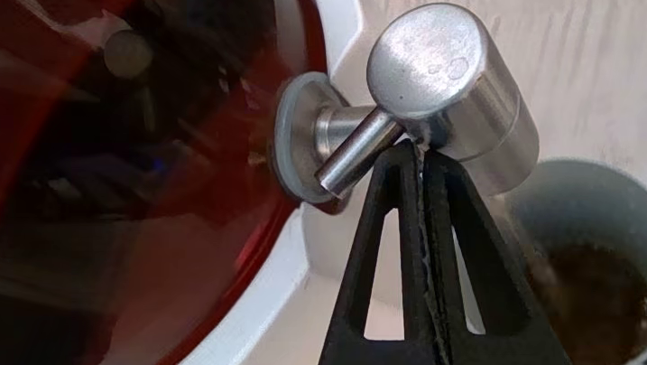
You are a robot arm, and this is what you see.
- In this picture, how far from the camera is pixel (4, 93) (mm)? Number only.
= 109
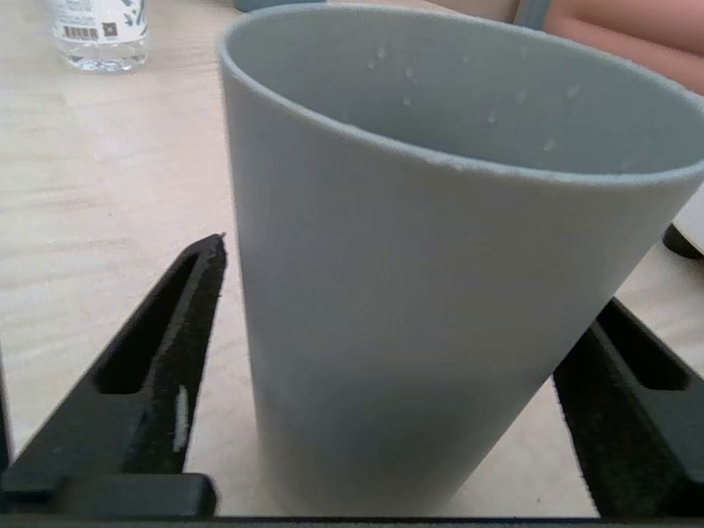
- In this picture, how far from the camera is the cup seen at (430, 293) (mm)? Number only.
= 62
